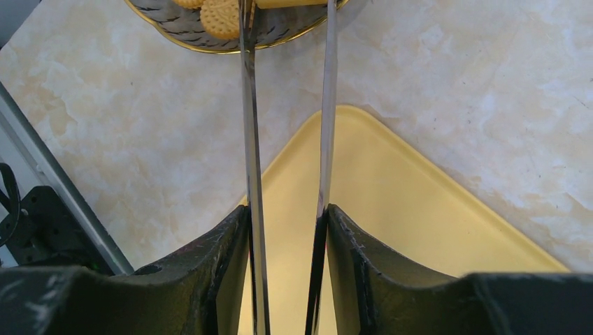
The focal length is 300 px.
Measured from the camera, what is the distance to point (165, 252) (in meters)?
0.268

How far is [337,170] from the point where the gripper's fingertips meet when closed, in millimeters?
94

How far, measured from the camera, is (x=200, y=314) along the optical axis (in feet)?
0.221

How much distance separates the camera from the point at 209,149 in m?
0.261

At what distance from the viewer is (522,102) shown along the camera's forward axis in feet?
0.694

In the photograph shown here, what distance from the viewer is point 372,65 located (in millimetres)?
234

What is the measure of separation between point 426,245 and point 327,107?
12.7 centimetres

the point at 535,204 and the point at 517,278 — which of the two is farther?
the point at 535,204

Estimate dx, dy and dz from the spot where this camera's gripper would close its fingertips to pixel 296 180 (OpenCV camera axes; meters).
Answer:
(0.003, -0.012, 0.092)

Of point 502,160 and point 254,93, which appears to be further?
point 254,93

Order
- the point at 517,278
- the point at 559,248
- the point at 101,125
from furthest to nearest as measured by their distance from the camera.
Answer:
the point at 101,125, the point at 559,248, the point at 517,278

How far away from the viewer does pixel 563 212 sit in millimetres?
205

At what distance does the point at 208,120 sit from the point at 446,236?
0.211 metres

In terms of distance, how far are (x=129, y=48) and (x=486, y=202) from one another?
32.9 cm

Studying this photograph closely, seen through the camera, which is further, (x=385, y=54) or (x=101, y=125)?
(x=101, y=125)

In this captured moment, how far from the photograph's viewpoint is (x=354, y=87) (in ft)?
0.775

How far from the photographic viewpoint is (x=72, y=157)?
29.1 centimetres

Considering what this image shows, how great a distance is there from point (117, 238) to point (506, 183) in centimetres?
32.7

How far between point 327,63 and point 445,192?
13.3 cm

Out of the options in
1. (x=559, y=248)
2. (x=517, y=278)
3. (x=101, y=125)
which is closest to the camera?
(x=517, y=278)

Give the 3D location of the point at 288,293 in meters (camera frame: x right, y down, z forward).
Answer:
(-0.007, 0.099, 0.241)

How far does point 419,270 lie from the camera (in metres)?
0.075

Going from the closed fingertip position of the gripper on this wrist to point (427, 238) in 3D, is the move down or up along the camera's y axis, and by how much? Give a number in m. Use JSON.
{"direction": "down", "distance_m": 0.030}

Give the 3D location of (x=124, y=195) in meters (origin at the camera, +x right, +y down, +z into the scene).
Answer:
(-0.160, 0.024, 0.278)

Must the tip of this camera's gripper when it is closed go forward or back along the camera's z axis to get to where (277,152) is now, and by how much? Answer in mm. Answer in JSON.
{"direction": "forward", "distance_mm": 99}

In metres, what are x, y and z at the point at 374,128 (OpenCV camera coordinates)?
(0.058, -0.031, 0.227)

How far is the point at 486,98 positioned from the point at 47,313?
0.256m
